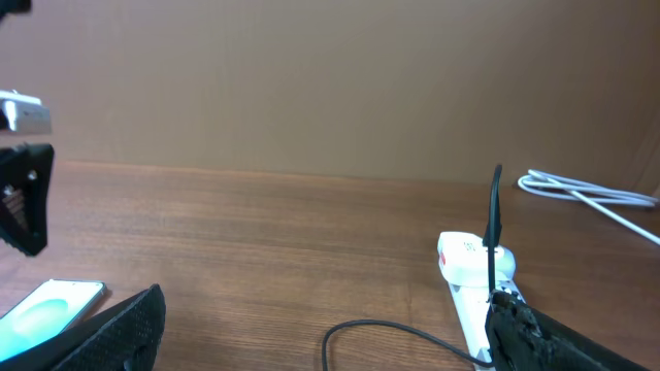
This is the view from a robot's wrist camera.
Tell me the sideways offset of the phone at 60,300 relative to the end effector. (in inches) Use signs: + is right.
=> -10.4
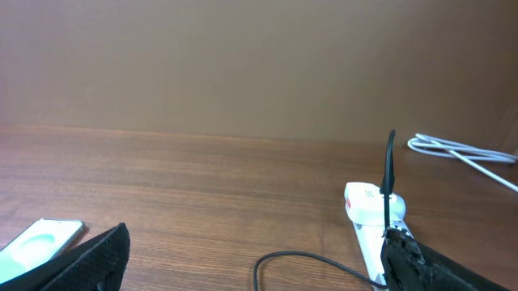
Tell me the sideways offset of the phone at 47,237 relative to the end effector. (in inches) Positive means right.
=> -10.3
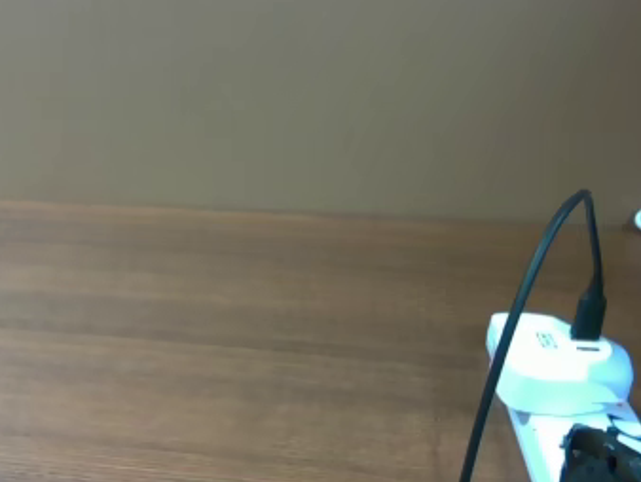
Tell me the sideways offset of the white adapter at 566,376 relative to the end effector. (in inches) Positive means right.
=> 6.2
